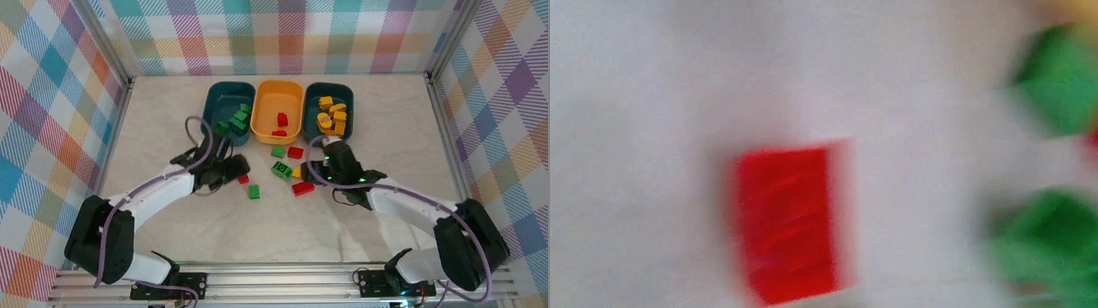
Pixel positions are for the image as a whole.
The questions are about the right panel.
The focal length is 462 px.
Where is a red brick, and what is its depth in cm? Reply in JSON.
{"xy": [788, 224], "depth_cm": 14.2}
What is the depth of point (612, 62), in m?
0.138
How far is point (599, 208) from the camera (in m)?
0.141
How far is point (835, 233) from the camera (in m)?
0.147
